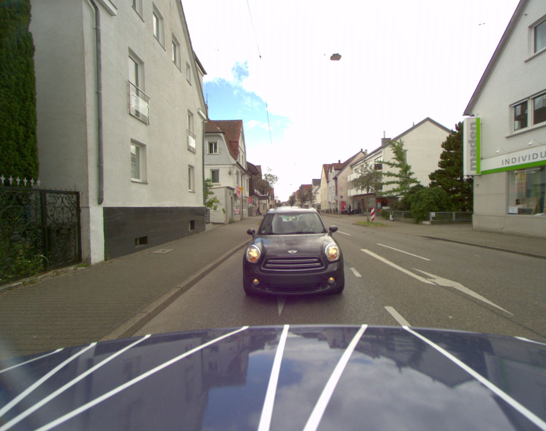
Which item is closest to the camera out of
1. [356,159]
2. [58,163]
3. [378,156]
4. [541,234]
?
[58,163]

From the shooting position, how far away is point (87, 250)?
611 cm

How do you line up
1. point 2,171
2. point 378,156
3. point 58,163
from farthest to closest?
point 378,156 → point 58,163 → point 2,171

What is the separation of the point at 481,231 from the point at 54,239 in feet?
57.0

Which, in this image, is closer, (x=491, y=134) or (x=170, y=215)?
(x=170, y=215)

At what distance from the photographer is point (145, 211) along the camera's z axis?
8.46 meters

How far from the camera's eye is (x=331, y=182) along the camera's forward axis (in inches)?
1969

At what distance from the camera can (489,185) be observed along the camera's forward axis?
1131 centimetres

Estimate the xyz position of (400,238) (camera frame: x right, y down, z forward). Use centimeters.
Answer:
(680, 122, 1185)

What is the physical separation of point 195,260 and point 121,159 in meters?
3.79

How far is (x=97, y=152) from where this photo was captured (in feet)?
20.5

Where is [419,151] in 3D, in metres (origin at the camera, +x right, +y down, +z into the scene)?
(19.25, -8.34, 28.69)

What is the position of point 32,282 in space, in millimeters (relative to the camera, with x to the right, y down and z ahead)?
(-4751, 1325, 4939)

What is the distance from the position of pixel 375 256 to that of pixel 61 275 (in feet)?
27.5

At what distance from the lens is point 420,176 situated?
28.9 metres

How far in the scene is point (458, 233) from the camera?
12.2m

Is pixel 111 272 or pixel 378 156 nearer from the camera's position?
pixel 111 272

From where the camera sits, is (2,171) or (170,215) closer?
(2,171)

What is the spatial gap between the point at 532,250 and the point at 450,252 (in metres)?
2.62

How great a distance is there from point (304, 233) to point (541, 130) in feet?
38.2

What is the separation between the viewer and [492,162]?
36.4 ft

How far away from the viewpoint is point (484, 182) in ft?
38.1

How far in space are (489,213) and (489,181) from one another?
5.44ft
